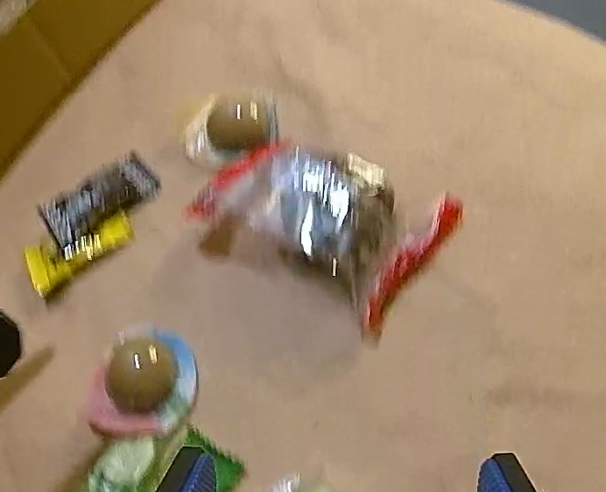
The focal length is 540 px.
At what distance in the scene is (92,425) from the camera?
0.600 feet

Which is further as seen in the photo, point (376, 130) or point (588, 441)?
point (376, 130)

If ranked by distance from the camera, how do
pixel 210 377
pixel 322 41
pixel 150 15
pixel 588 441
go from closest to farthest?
pixel 588 441, pixel 210 377, pixel 322 41, pixel 150 15

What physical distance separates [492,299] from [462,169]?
0.174 feet

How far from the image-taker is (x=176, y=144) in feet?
0.76

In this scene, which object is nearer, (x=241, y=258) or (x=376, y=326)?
(x=376, y=326)

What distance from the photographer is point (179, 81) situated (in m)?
0.25

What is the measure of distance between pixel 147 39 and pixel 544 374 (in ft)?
0.82

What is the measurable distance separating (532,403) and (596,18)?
0.64m

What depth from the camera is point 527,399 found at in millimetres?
156

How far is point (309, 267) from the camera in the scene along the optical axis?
7.59 inches

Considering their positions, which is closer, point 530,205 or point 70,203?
point 530,205

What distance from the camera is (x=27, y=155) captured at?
255 millimetres

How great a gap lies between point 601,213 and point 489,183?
0.04m

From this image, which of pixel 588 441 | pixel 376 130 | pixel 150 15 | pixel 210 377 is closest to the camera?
pixel 588 441

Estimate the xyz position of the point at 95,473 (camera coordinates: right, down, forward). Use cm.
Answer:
(-7.4, 7.6, 16.6)

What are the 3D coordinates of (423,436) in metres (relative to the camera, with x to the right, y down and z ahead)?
(0.038, 0.059, 0.159)

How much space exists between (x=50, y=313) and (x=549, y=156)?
0.692 feet

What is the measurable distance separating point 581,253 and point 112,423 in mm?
179

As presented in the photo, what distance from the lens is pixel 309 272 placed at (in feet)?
0.63

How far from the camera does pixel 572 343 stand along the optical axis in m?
0.16

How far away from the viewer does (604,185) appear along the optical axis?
18.2 cm

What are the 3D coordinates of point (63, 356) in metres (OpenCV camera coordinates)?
(-0.097, 0.041, 0.198)
